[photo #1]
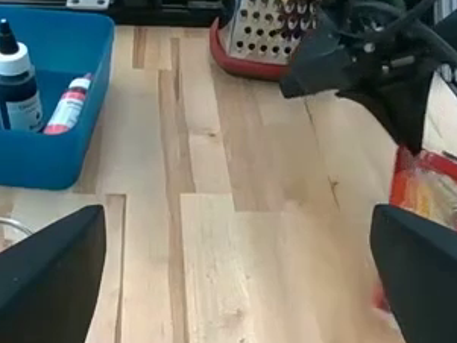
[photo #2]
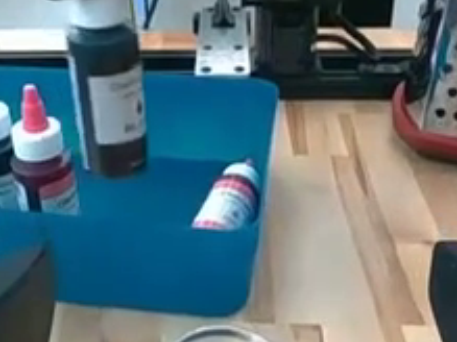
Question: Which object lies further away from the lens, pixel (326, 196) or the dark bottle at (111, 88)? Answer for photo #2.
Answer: pixel (326, 196)

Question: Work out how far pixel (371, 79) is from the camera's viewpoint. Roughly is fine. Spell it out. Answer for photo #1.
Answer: thirty-seven centimetres

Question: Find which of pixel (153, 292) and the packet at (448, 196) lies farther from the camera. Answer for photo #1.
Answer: the packet at (448, 196)

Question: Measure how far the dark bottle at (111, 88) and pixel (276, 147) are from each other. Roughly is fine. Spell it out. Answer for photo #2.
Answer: twenty-five centimetres

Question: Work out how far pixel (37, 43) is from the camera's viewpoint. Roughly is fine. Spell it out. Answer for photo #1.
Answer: forty-nine centimetres

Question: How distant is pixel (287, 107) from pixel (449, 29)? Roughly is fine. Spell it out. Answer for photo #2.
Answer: sixteen centimetres

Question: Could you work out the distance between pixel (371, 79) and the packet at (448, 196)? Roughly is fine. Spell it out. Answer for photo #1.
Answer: twelve centimetres

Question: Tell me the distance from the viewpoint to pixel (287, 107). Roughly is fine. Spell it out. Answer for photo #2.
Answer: sixty-one centimetres

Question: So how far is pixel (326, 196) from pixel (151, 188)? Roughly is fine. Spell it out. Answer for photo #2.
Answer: thirteen centimetres

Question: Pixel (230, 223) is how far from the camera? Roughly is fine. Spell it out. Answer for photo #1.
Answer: thirty-nine centimetres

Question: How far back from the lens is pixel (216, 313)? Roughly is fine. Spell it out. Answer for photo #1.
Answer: thirty-three centimetres

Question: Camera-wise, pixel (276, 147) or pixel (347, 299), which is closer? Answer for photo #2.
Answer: pixel (347, 299)

